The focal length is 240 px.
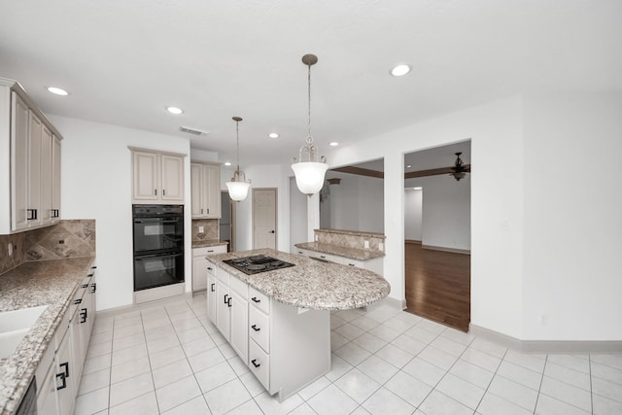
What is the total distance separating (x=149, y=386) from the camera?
6.45ft

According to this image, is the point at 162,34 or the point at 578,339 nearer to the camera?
the point at 162,34

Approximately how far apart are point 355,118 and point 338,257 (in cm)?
200

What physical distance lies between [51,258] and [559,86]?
579 centimetres

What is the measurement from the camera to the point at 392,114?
293 centimetres

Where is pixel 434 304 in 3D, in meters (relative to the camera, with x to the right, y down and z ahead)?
(1.87, 1.47, 3.60)

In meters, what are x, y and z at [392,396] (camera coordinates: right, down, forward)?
(0.64, 1.48, 1.88)

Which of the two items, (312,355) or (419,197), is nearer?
(312,355)

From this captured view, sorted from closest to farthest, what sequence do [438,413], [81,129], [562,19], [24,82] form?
[562,19] < [438,413] < [24,82] < [81,129]

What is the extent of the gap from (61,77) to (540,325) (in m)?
5.06

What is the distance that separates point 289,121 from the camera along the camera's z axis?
125 inches

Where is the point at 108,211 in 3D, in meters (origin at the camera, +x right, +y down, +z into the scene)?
(-2.74, 0.05, 3.22)

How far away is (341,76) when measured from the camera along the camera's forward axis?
2.06m

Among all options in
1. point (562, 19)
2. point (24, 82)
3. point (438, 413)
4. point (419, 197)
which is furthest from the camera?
point (419, 197)

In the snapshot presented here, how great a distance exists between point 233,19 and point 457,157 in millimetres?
5878

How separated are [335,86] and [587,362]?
3508 millimetres

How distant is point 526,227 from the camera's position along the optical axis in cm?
242

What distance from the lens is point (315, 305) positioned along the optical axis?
1385 mm

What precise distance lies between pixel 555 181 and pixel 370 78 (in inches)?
83.8

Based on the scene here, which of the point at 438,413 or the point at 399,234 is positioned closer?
the point at 438,413

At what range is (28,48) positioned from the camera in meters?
1.68

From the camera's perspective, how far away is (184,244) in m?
3.73

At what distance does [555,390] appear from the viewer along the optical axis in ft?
6.26
